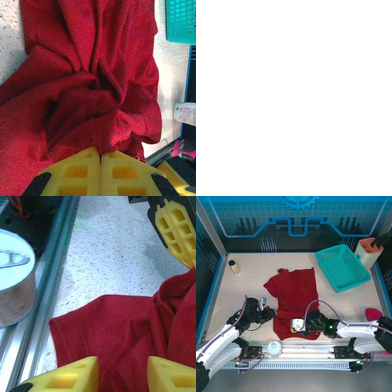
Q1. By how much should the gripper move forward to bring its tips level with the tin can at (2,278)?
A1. 6.0 cm.

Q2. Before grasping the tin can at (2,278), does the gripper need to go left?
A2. Yes.

